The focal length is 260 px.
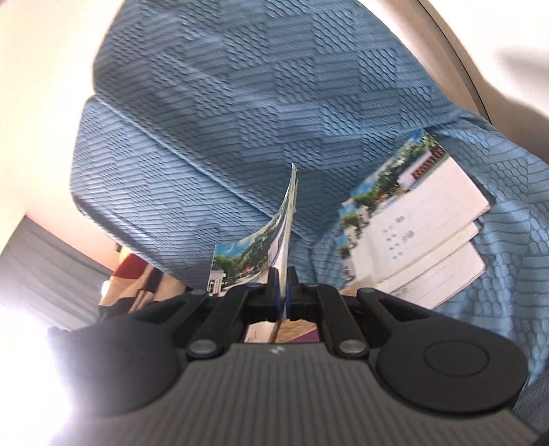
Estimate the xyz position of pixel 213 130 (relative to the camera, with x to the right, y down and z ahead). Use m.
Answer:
(-0.089, -0.116, 0.328)

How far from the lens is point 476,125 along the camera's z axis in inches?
10.00

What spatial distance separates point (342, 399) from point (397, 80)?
34.4 cm

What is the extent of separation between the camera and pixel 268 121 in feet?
1.053

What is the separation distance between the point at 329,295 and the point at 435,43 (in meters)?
0.421

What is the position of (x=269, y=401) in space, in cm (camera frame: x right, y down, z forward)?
(-0.2, 3.7, 4.1)

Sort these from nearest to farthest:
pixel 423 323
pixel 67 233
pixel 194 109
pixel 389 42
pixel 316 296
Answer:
1. pixel 423 323
2. pixel 316 296
3. pixel 389 42
4. pixel 194 109
5. pixel 67 233

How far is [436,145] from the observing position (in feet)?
0.959

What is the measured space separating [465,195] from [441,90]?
15.1 cm

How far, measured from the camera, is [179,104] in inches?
12.13

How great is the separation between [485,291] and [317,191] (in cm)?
27.3

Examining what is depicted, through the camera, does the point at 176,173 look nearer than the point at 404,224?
No

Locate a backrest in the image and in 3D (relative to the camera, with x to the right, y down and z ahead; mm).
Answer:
(240, 103), at (-49, -145, 305)

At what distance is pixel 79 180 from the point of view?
0.449 meters

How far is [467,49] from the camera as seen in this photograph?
0.786ft

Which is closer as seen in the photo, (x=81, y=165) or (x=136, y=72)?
(x=136, y=72)

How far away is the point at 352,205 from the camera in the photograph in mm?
404

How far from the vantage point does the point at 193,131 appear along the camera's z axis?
33.0 cm
